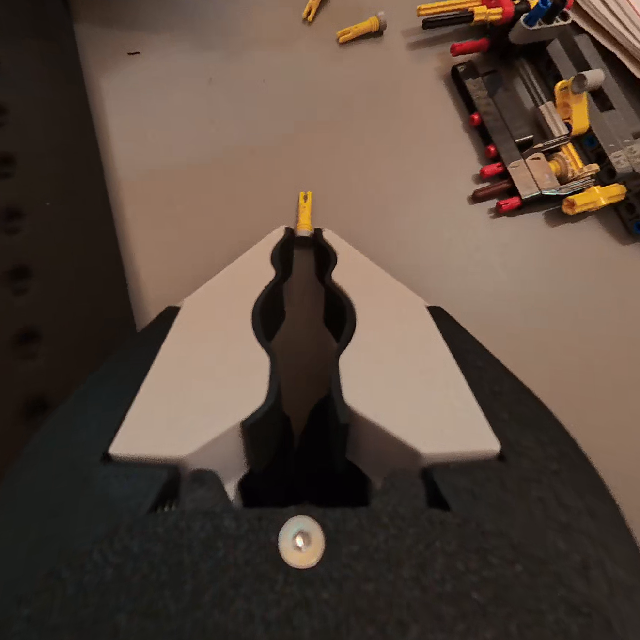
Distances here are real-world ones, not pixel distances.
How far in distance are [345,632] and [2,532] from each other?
0.157 ft

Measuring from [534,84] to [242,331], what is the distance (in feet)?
0.539

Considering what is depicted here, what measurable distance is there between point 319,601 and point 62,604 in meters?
0.029

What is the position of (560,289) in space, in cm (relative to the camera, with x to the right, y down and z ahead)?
(9.4, -1.3, 15.5)

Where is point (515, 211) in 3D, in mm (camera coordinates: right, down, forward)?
(80, -45, 158)

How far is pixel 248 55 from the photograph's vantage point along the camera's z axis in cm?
16.1

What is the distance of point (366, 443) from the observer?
72 millimetres

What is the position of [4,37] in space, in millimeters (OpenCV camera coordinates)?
(-121, -108, 134)

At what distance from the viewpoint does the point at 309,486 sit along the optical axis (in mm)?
138

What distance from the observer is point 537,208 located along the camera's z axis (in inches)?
6.26

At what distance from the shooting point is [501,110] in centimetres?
15.6

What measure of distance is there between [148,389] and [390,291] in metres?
0.060

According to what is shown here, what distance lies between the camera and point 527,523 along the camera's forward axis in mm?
60

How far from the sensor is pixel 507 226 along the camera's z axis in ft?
0.516

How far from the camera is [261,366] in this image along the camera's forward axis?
0.081 meters

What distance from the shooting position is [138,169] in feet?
0.495
